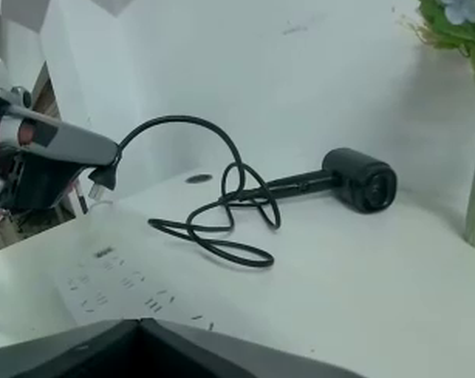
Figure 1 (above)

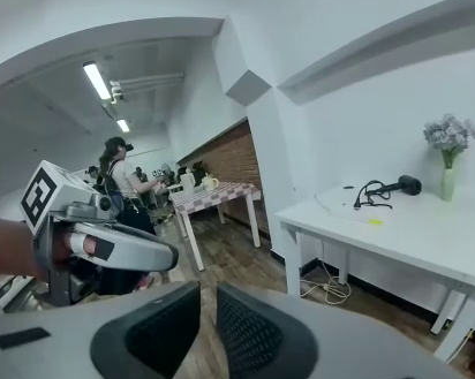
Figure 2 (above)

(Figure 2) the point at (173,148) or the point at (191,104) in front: point at (191,104)
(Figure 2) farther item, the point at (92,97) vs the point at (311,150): point at (92,97)
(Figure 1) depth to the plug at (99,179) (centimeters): 18.5
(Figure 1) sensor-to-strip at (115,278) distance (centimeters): 20.1
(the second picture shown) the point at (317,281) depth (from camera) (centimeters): 130.4
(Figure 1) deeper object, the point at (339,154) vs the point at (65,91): point at (65,91)
